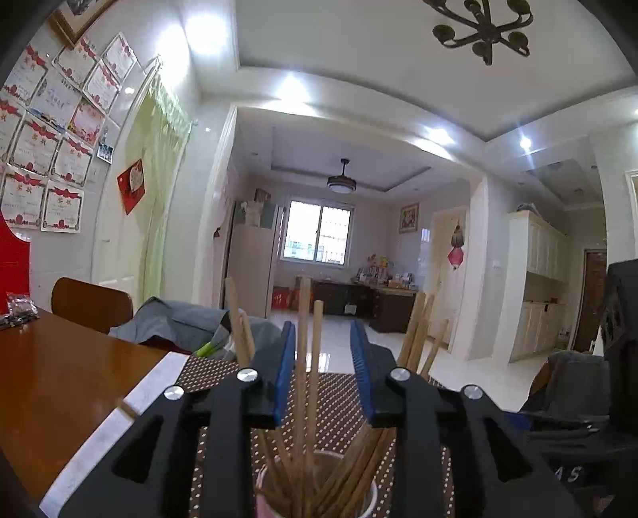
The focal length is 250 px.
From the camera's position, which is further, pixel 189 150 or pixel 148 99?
pixel 189 150

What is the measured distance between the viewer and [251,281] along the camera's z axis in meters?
3.484

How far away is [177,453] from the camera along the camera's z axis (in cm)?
4.4

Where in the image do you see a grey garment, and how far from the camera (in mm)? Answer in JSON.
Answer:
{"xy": [180, 323], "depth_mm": 568}

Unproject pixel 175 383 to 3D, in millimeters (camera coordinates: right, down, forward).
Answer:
(-264, 213, 348)

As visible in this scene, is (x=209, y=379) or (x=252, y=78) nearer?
(x=209, y=379)

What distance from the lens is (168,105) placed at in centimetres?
123.0

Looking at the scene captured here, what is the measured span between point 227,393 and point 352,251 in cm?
473.6

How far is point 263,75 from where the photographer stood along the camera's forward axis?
1.617 meters

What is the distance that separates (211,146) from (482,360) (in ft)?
12.543

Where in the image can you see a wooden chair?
(92, 303)

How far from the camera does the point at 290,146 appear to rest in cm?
331.6

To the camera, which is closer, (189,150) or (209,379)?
(209,379)

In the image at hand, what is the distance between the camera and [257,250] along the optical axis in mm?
3487

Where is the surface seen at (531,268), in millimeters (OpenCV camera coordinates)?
(2608, 27, 2204)

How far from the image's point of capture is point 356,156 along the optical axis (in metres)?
3.360

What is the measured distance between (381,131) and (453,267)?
2076 millimetres

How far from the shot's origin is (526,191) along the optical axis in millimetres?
2548

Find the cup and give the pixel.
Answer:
(367, 498)

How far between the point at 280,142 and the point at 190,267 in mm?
2283
